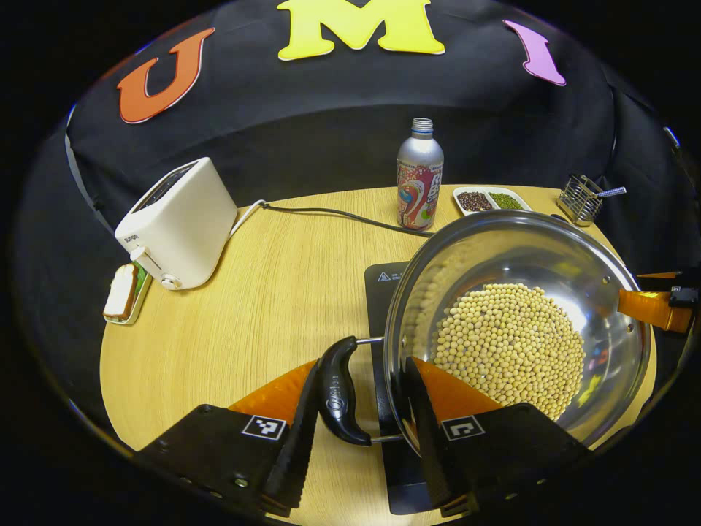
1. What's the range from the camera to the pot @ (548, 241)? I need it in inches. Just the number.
6.5
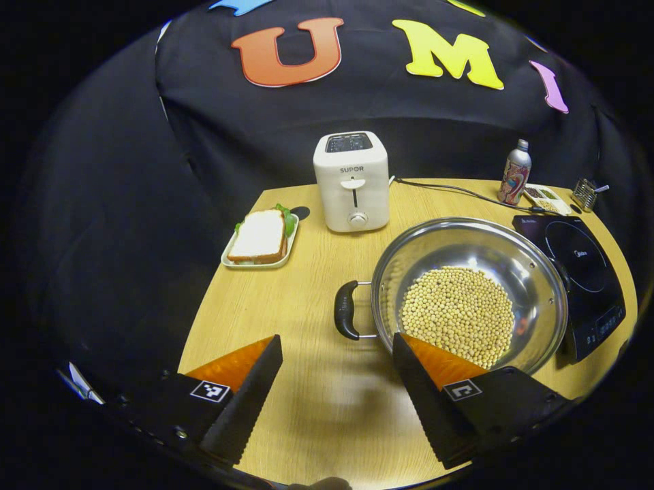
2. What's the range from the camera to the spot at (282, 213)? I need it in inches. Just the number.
16.1
